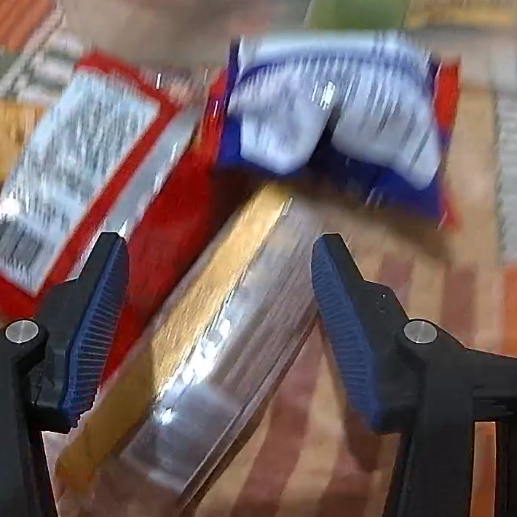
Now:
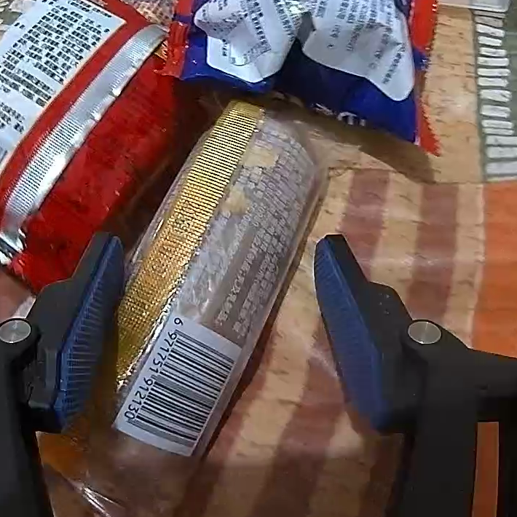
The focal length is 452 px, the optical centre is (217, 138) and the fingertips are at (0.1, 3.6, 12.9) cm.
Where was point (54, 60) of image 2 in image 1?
[94, 153]
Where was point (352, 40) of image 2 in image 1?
[379, 127]
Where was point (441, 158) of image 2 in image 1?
[462, 240]
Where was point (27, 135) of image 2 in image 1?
[72, 235]
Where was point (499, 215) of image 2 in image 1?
[515, 295]
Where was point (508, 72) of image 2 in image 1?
out of view
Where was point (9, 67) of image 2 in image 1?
[50, 159]
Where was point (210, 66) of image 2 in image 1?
[243, 158]
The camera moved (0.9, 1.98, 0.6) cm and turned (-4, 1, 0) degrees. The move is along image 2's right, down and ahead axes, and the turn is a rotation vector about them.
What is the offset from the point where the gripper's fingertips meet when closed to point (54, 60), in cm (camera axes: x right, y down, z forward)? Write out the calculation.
Same point in image 1: (94, 153)
Lens distortion: too large to triangulate
Estimated depth ≈ 13.5 cm
Right of the camera ≈ -5.2 cm
Down from the camera ≈ -2.5 cm
Offset = (right, down, depth) − fingertips = (-5.2, -2.5, 13.5) − (0.1, 3.6, 12.9) = (-5.3, -6.1, 0.6) cm
Is that point where the fingertips would close? no
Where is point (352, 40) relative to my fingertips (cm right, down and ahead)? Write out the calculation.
Same point in image 1: (379, 127)
Lens distortion: too large to triangulate
Estimated depth ≈ 12.4 cm
Right of the camera ≈ 3.9 cm
Down from the camera ≈ -2.8 cm
Offset = (right, down, depth) − fingertips = (3.9, -2.8, 12.4) − (0.1, 3.6, 12.9) = (3.8, -6.4, -0.5) cm
Is that point where the fingertips would close? no
